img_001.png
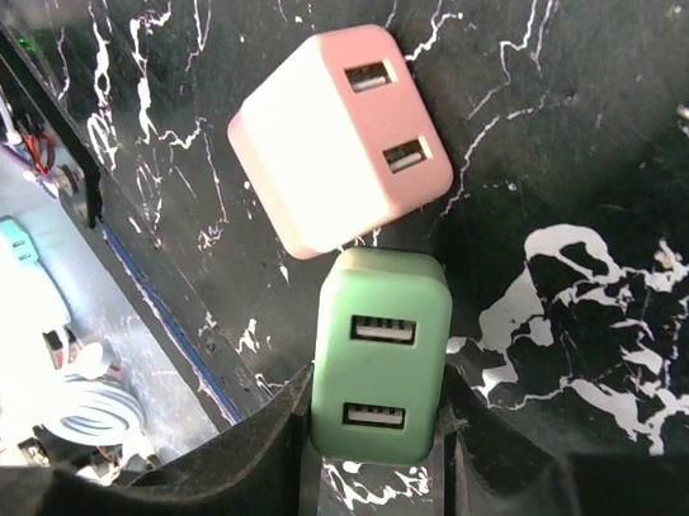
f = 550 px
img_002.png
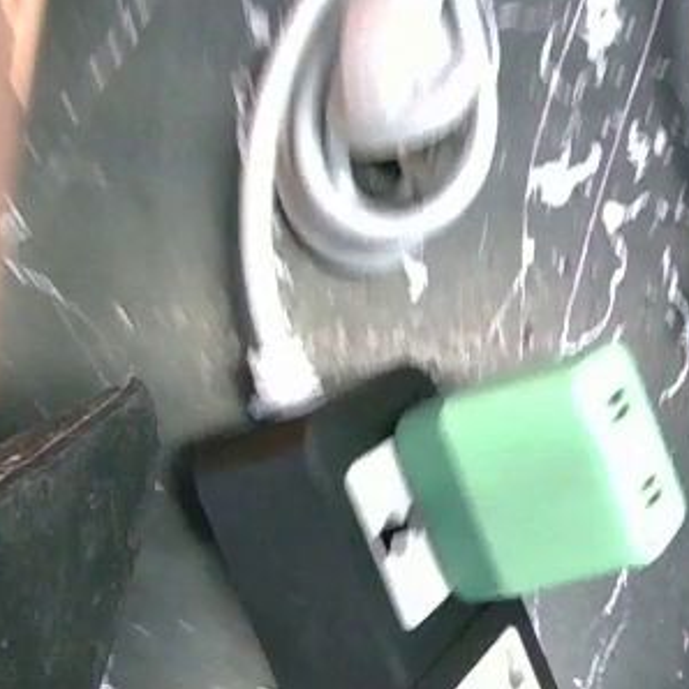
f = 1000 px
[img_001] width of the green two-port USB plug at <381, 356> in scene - 1.0 inches.
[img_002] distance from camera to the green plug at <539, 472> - 7.5 inches.
